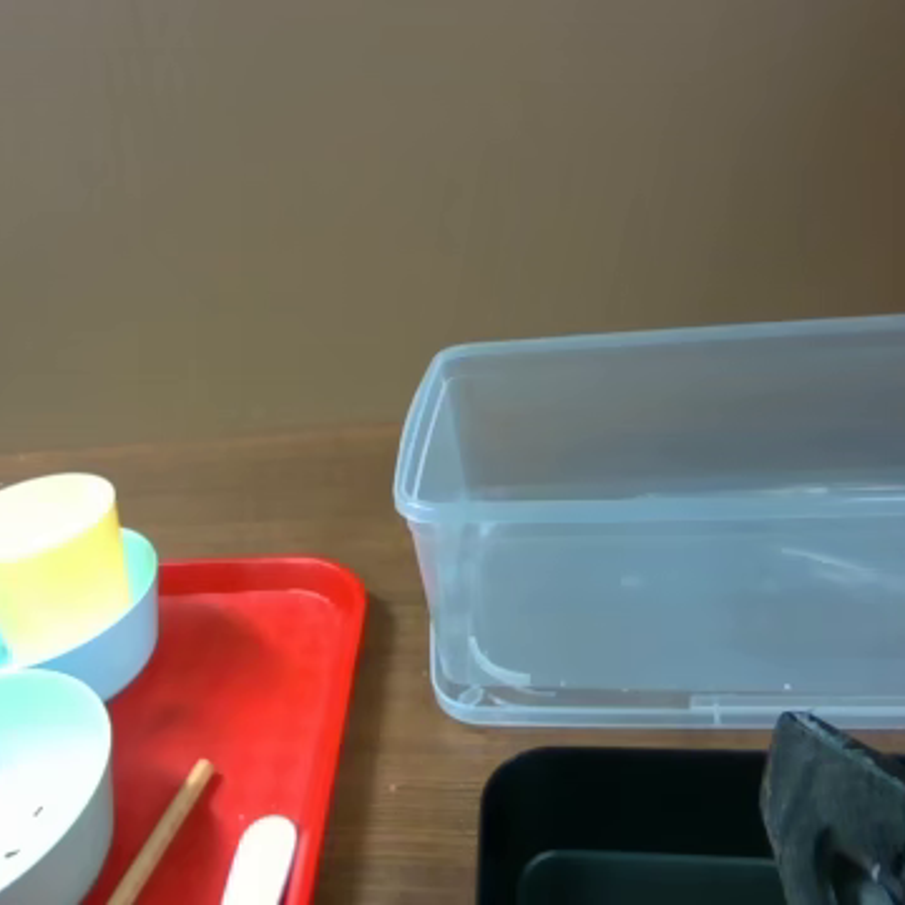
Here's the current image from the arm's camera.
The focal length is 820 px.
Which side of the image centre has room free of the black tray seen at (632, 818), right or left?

Left.

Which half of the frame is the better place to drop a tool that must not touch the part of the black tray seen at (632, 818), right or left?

Left.

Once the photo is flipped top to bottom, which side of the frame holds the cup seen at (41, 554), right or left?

Left.

